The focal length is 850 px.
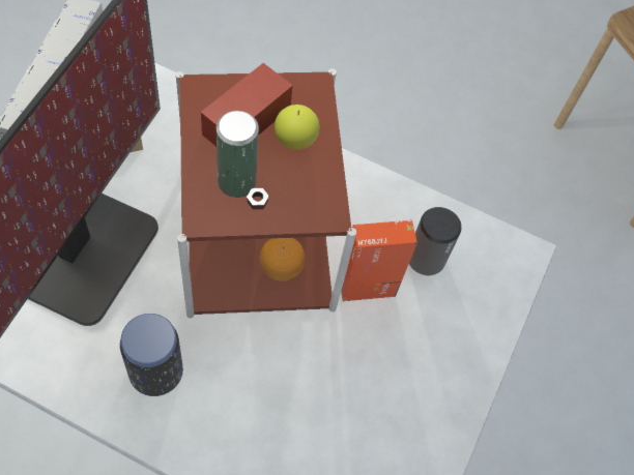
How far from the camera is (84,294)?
1351mm

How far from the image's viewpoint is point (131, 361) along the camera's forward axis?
3.884 ft

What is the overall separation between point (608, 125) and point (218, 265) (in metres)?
1.687

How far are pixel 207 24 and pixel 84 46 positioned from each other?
1.680 meters

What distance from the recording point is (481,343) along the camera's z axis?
138.2cm

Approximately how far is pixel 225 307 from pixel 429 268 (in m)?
0.339

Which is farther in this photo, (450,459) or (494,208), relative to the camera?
(494,208)

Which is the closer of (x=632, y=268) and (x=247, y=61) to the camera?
(x=632, y=268)

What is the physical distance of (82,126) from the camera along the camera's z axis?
1.177 metres

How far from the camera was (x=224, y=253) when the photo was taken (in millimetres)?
1406

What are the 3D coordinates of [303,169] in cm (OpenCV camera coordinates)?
(-2.0, -9.6, 120.2)

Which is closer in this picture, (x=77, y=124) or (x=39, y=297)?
(x=77, y=124)

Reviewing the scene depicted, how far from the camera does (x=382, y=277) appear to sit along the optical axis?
4.375 feet

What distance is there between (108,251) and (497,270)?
0.650 meters

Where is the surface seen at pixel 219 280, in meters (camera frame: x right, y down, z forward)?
(-0.159, 0.071, 1.381)

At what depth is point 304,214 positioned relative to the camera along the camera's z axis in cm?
116.7

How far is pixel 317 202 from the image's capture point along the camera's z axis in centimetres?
117.8
